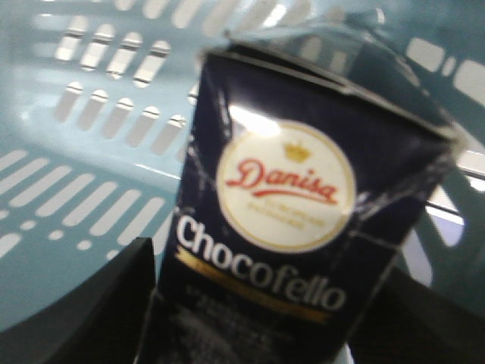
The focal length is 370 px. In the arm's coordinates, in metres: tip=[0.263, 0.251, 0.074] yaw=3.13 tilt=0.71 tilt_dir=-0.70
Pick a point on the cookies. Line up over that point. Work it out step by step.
Cookies: pixel (280, 227)
Going straight down, the gripper lands at: (241, 264)
Offset right in the picture ~ 0.031 m
Offset up in the picture ~ 0.016 m
Picture right, in the arm's axes = (cos(yaw), sin(yaw)) = (cos(3.13), sin(3.13)) = (-1.000, 0.012)
Picture up, in the arm's axes = (-sin(yaw), cos(yaw)) = (-0.012, -1.000)
Move = offset right * picture right + offset up * picture up = 0.031 * (-1.000, 0.012) + 0.016 * (-0.012, -1.000) = (-0.031, -0.016) m
Target = tip + move = (0.263, 0.251) + (-0.031, -0.016) = (0.232, 0.235) m
Distance to move = sqrt((-0.031)**2 + (-0.016)**2) = 0.035 m
Lined up before the move (within 0.02 m)? 0.035 >= 0.02, so no
